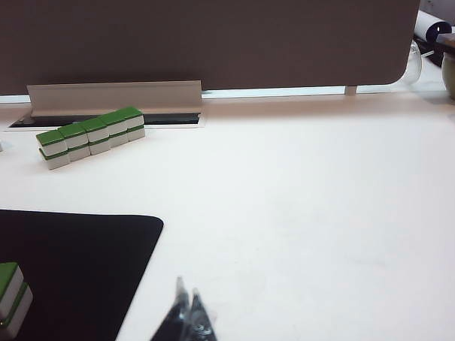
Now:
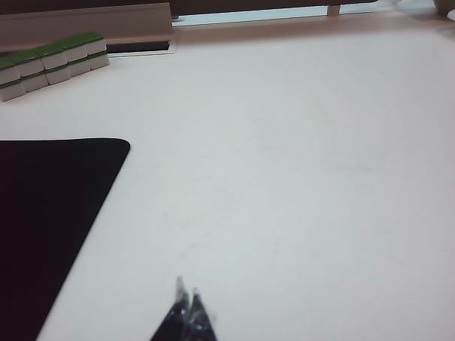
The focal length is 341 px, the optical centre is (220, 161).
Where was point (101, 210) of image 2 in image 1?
[138, 291]
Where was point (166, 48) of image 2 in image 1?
[196, 121]
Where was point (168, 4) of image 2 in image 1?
[199, 81]
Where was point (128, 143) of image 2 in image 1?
[161, 221]
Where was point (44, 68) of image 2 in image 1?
[89, 141]
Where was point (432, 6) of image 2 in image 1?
[444, 89]
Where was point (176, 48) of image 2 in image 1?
[205, 122]
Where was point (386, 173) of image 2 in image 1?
[401, 270]
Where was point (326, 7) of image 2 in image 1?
[344, 87]
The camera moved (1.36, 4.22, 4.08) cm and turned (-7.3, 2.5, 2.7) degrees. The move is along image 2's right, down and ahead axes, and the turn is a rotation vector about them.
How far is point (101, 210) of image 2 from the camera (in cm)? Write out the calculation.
In image 1: (138, 291)
Lens distortion: small
With the camera's turn undone = (138, 291) rotated by (7.3, -2.5, -2.7) degrees = (131, 248)
Shift in y = 248 − 210 = 38 px
Pixels from centre = 248 − 161 = 87 px
Depth = (focal length × move down − pixels from centre × move ahead) / shift = (341 × 4.22 − 87 × 4.08) / 38 = (1439.02 − 354.96) / 38 = 1084.06 / 38 = 28.5 cm
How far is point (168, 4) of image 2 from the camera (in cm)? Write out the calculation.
In image 1: (199, 81)
Lens distortion: small
With the camera's turn undone = (199, 81) rotated by (7.3, -2.5, -2.7) degrees = (178, 35)
Shift in y = 35 − 4 = 31 px
Pixels from centre = 35 − 161 = -126 px
Depth = (focal length × move down − pixels from centre × move ahead) / shift = (341 × 4.22 − (-126) × 4.08) / 31 = (1439.02 − (-514.08)) / 31 = 1953.1 / 31 = 63.0 cm
